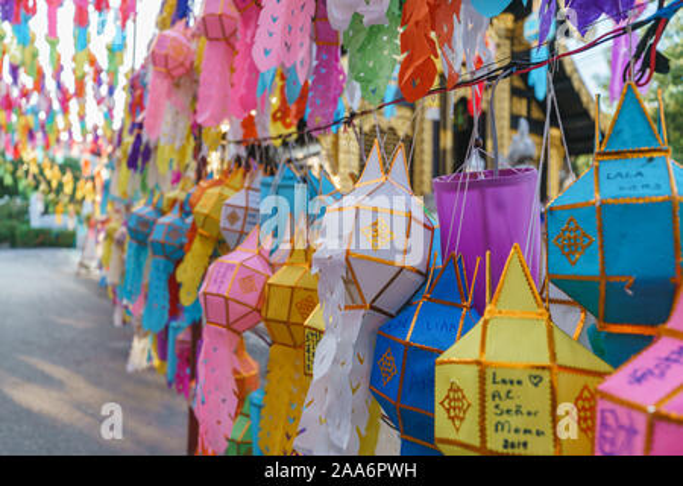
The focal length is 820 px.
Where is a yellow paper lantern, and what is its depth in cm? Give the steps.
Position in the image: (516, 380)
Edge pixels: (507, 453), (518, 245)
Apparent size = sqrt((518 - 507)^2 + (453 - 245)^2) = 208 px
Physical size: about 29.8 cm
Depth = focal length * physical size / apparent size = 820 * 29.8 / 208 = 117.5 cm
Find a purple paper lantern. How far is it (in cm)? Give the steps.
Position in the image: (489, 219)
Edge pixels: (480, 172), (483, 312)
Apparent size = sqrt((483 - 480)^2 + (312 - 172)^2) = 140 px
Physical size: about 24.6 cm
Depth = focal length * physical size / apparent size = 820 * 24.6 / 140 = 144.1 cm
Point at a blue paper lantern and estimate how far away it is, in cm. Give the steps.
Position in the image: (421, 354)
Edge pixels: (401, 453), (451, 255)
Apparent size = sqrt((451 - 401)^2 + (453 - 255)^2) = 204 px
Physical size: about 34.7 cm
Depth = focal length * physical size / apparent size = 820 * 34.7 / 204 = 139.5 cm
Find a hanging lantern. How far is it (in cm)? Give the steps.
Position in the image: (360, 299)
Edge pixels: (327, 451), (399, 148)
Apparent size = sqrt((399 - 327)^2 + (451 - 148)^2) = 311 px
Physical size: about 57.2 cm
Depth = focal length * physical size / apparent size = 820 * 57.2 / 311 = 150.8 cm
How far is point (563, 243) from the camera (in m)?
1.215
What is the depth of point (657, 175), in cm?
115.2
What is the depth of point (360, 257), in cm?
145.3
